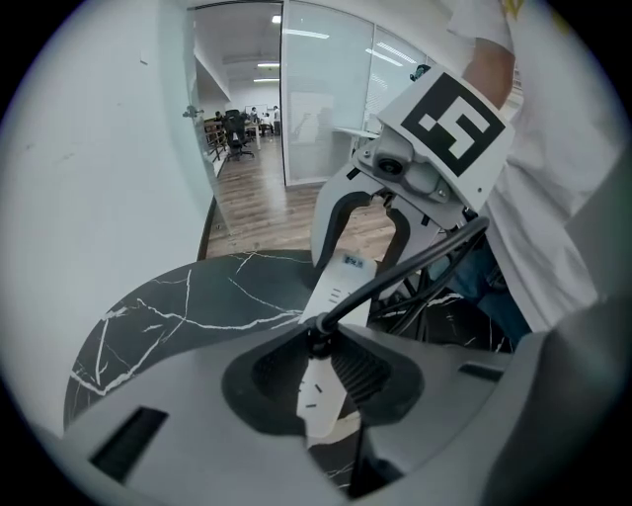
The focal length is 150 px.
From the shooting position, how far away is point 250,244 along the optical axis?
122.6 cm

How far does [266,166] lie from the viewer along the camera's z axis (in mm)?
2448

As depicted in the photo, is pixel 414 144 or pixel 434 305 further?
pixel 434 305

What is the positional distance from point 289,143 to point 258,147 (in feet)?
8.115

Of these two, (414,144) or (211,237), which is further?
(211,237)

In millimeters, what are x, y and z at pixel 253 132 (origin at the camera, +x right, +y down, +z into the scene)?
(-1619, -3153, 3060)

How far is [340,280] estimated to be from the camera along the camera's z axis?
149 millimetres

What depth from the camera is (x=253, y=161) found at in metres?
2.644

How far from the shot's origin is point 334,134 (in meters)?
1.607

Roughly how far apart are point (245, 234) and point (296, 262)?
1.278 metres

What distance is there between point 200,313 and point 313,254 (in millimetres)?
145

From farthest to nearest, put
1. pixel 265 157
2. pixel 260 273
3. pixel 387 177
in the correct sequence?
pixel 265 157, pixel 260 273, pixel 387 177

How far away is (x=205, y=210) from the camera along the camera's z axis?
124.2 cm

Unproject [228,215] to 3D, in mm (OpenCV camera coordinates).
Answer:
(-949, -419, 1461)

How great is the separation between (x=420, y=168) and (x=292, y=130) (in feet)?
6.398

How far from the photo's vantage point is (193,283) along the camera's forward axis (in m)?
0.162

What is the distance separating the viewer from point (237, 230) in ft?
4.344

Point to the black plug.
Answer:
(318, 330)
